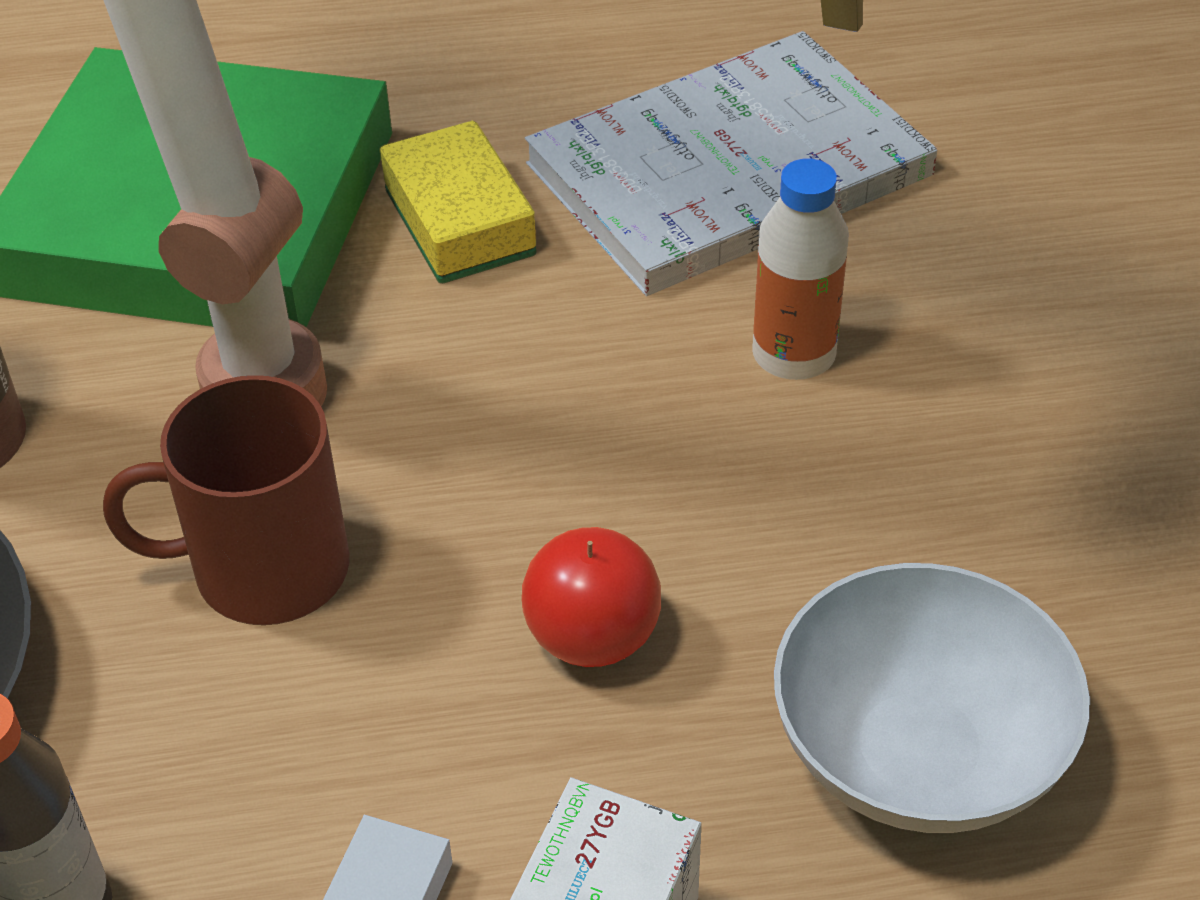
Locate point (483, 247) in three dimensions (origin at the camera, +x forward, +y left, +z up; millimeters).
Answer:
(1177, 71, 124)

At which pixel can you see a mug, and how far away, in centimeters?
(253, 533), 95.5 centimeters

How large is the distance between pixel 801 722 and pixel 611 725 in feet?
0.32

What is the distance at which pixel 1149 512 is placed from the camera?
3.456 feet

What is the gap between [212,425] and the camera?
1001mm

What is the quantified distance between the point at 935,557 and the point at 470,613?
25.1 centimetres

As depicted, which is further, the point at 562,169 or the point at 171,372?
the point at 562,169

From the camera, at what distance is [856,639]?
0.97 metres

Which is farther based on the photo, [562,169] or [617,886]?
[562,169]

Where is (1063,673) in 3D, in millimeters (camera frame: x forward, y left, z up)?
(932, -224, -108)

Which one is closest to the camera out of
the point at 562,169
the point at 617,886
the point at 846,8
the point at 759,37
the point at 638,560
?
the point at 846,8

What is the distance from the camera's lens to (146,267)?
1135mm

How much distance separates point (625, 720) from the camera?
38.06 inches

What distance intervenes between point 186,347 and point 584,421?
0.25 meters

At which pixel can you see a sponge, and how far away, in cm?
[458,201], 118.1 cm

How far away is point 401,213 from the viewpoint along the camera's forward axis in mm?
1222

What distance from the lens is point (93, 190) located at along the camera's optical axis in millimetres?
1182

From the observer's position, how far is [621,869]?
0.83 meters

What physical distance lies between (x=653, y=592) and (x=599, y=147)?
1.260 feet
